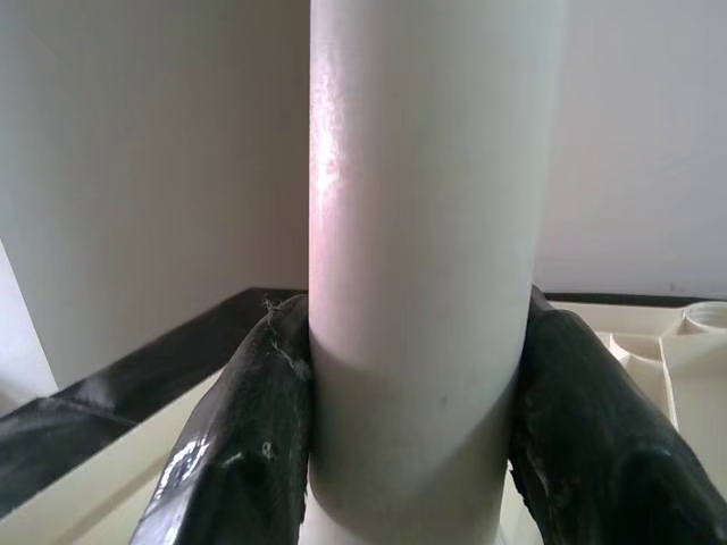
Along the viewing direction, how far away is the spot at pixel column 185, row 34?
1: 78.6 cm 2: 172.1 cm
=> 1: 78.6 cm
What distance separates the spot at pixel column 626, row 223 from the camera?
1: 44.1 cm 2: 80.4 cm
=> 1: 44.1 cm
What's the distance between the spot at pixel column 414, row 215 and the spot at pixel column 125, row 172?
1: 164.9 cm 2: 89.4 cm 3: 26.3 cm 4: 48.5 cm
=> 2: 89.4 cm
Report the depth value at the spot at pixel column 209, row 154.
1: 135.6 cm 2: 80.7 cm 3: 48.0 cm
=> 2: 80.7 cm
